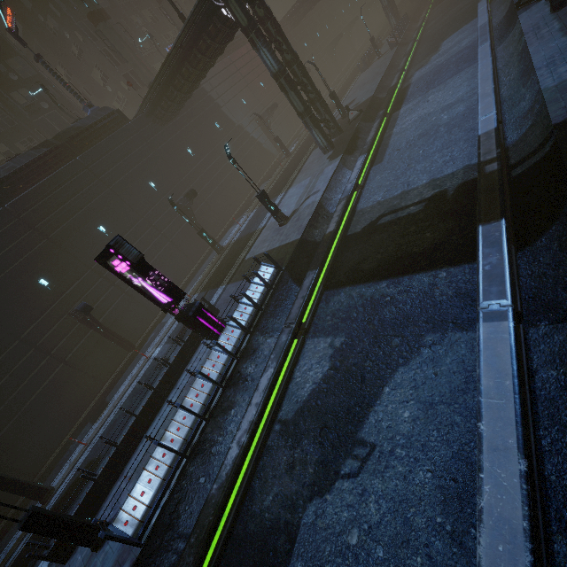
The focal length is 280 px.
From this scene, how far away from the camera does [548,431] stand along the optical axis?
5.04 m

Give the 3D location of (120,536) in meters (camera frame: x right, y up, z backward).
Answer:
(-4.49, -6.95, -7.79)

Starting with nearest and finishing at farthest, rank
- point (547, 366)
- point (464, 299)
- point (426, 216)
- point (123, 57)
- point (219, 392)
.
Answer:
point (547, 366), point (464, 299), point (219, 392), point (426, 216), point (123, 57)

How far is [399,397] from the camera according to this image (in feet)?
23.8

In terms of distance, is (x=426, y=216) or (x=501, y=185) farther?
(x=426, y=216)

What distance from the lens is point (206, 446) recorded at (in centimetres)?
958

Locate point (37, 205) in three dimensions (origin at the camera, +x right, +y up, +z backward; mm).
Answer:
(-16748, 5341, -19312)

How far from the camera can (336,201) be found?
17.1 meters

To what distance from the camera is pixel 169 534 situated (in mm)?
8297

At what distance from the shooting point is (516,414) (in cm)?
497

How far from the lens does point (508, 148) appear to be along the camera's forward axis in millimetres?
10727

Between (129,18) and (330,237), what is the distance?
153ft

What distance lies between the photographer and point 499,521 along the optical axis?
428 centimetres

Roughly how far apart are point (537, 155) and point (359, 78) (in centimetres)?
3498

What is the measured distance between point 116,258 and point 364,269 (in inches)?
373

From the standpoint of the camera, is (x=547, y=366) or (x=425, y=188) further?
(x=425, y=188)

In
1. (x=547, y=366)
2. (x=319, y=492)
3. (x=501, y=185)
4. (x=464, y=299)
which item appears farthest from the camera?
(x=501, y=185)

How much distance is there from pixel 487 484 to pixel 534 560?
0.92m

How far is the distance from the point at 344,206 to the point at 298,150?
63.5 feet

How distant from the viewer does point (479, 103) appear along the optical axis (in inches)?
510

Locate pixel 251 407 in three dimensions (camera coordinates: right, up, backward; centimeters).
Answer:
(-108, -414, -943)

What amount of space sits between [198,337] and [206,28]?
20.3 metres

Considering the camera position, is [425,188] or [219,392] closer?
[219,392]
